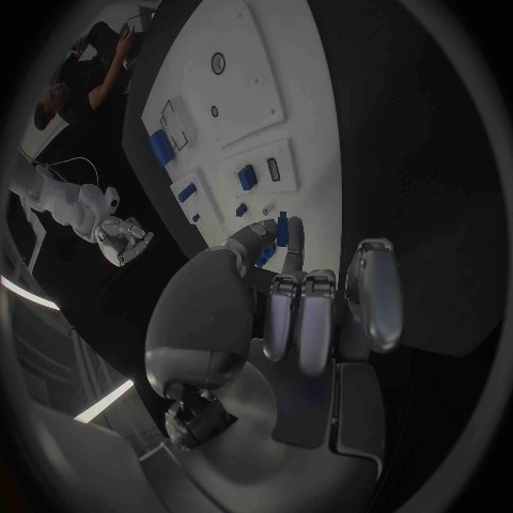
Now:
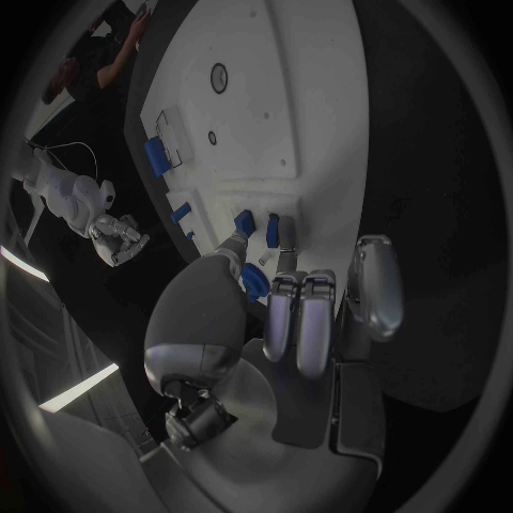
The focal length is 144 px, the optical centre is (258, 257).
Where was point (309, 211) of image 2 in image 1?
[298, 147]
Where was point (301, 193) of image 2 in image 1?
[290, 135]
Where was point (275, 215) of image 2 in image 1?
[272, 159]
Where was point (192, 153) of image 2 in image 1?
[196, 133]
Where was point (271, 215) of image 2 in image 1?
[269, 160]
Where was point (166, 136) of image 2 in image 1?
[170, 123]
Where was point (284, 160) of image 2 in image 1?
[273, 109]
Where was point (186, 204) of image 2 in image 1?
[191, 185]
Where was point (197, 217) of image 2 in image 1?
[201, 194]
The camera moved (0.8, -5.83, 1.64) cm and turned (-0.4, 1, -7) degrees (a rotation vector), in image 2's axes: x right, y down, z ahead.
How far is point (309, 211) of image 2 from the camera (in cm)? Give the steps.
Same point in image 1: (298, 147)
Lens distortion: too large to triangulate
Depth by eye ≈ 12.2 cm
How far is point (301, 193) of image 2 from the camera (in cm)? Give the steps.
Same point in image 1: (290, 135)
Lens distortion: too large to triangulate
Depth by eye ≈ 11.7 cm
